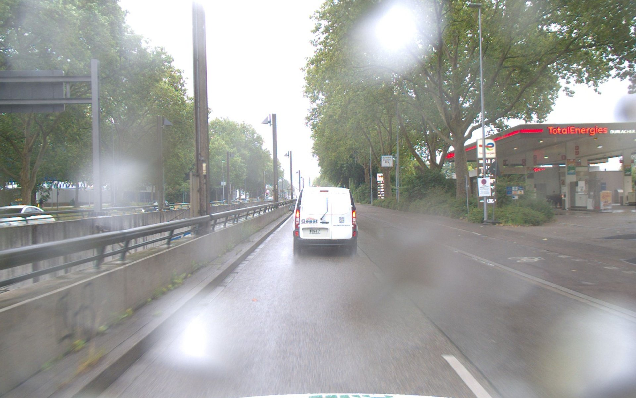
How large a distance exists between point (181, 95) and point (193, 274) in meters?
56.7

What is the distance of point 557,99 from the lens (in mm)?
49079

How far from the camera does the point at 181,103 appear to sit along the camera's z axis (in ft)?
208

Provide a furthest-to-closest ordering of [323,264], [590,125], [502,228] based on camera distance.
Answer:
[590,125]
[502,228]
[323,264]

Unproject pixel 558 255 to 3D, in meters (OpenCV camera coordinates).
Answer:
(6.04, 1.46, 13.72)

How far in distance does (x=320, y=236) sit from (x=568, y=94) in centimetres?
3238

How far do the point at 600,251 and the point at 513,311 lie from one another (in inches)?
314

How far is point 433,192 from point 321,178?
96.5ft

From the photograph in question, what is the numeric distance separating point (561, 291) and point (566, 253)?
5358mm

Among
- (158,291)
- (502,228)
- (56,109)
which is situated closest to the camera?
(158,291)

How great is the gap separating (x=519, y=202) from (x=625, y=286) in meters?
19.9

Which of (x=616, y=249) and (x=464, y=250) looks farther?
(x=464, y=250)

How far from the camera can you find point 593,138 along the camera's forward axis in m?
38.7

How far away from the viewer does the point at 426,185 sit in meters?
45.6

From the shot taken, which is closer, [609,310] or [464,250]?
[609,310]

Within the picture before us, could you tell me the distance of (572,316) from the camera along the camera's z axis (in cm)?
701

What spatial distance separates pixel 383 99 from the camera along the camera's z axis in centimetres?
4770

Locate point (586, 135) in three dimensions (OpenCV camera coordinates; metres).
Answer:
(17.91, -3.88, 36.42)

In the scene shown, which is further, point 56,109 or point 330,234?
point 56,109

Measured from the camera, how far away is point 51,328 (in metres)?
4.46

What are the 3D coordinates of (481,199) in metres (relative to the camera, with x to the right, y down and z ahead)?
(8.81, 0.18, 29.72)

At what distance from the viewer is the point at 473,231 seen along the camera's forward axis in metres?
21.5

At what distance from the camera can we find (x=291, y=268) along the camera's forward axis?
11.8m
